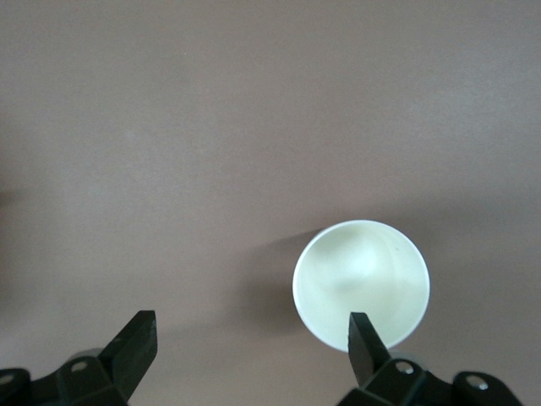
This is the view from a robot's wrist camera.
[request] Estimate how far from the lens pixel (358, 326) is. (in cm) Just the number.
[reply] 13.5
[request] Determine whether pixel (290, 348) is positioned at a distance of less than 20 cm from the camera.
[reply] no
[request] Quick check: how far is pixel (358, 326) from pixel (445, 347) (cm)? Just the number.
[reply] 18.4
[request] Along the viewing direction, how far away is pixel (275, 172) (cm)? Just the number.
[reply] 27.0
[request] Camera-to-pixel (412, 153) range (cm)? Just the number.
[reply] 26.5
[request] Does pixel (169, 302) sit beyond the 20 cm mark from the camera?
[reply] yes
